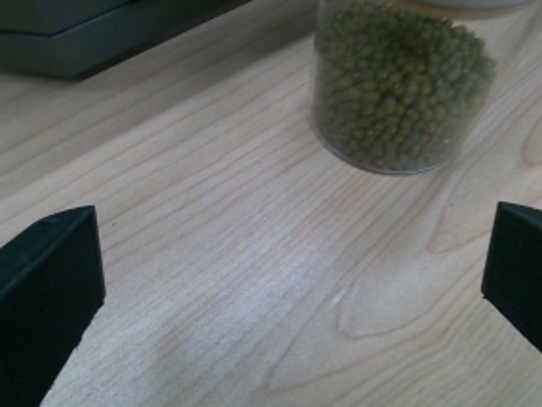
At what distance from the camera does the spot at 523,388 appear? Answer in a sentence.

Its depth is about 4.5 inches.

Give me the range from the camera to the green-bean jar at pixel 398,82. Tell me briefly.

Approximately 4.3 inches.

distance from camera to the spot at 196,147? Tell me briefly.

5.8 inches or so.

